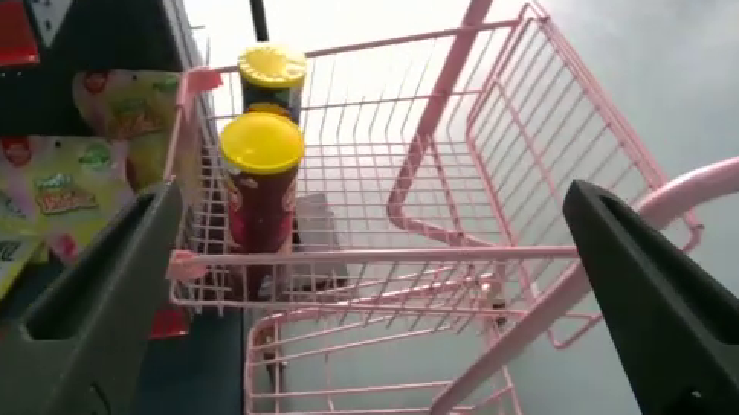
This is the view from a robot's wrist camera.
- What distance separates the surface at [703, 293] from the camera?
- Somewhere near 9.0 cm.
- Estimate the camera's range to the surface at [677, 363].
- 8.3 cm from the camera.
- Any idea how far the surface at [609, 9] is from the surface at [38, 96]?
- Roughly 231.8 cm.
